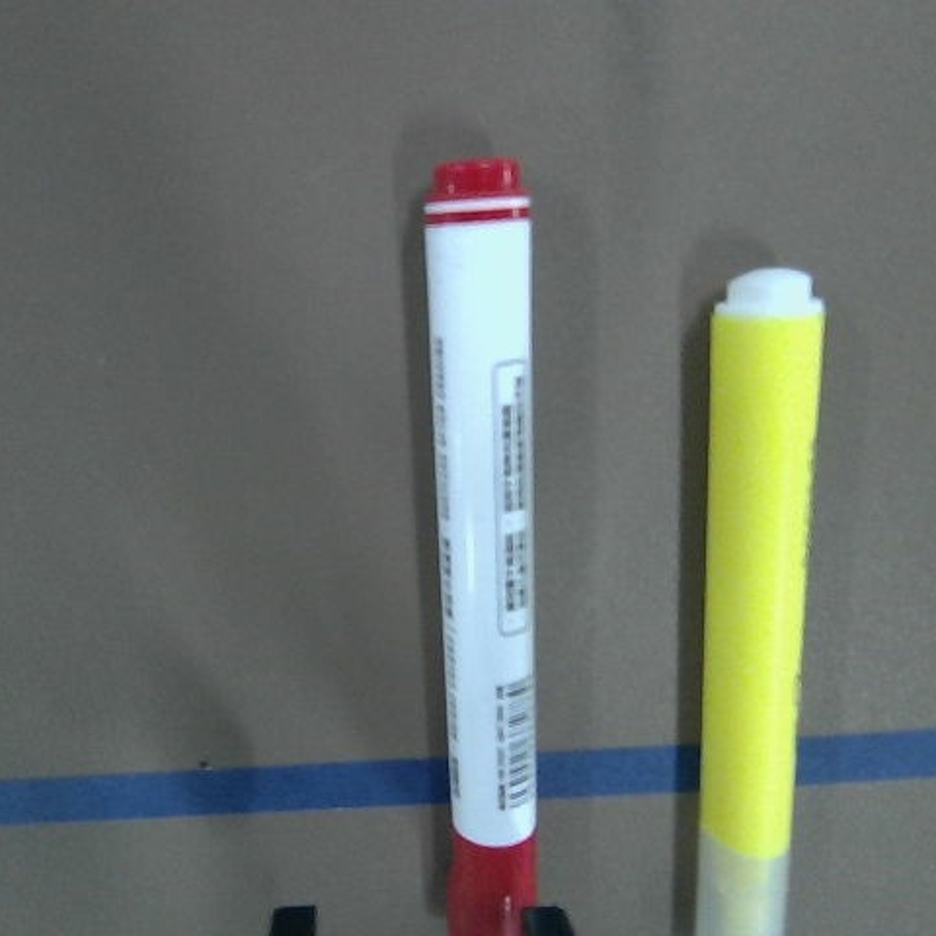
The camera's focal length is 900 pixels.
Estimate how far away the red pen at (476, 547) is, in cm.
14.4
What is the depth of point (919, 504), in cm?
15.2
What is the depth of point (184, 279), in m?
0.149
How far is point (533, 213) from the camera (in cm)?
14.3
